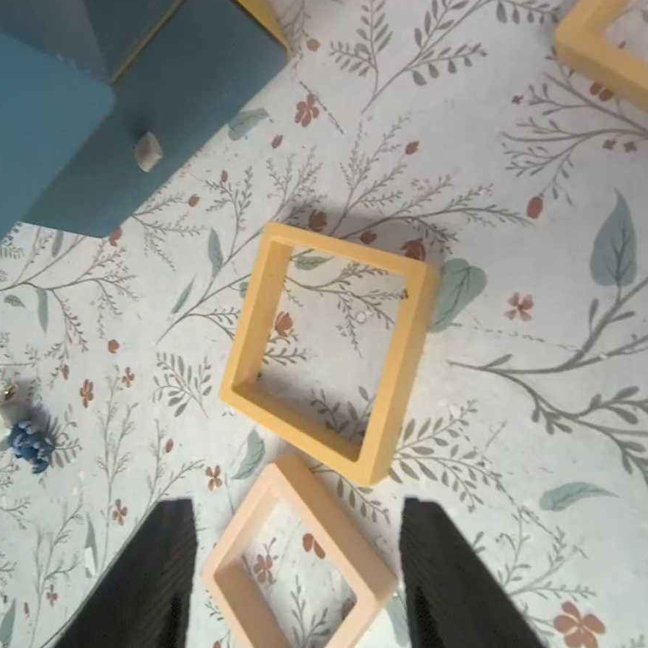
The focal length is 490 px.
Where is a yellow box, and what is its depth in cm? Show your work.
Position in the image: (362, 460)
Edges: (299, 448), (355, 245)
Size in pixels = √((355 − 299)² + (448 − 245)²) = 211 px
Real size ≈ 9.0 cm
Distance from the camera = focal length × real size / size in pixels = 490 × 9.0 / 211 = 20.9 cm
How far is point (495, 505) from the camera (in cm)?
19.4
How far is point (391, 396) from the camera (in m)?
0.20
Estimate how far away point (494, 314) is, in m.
0.20
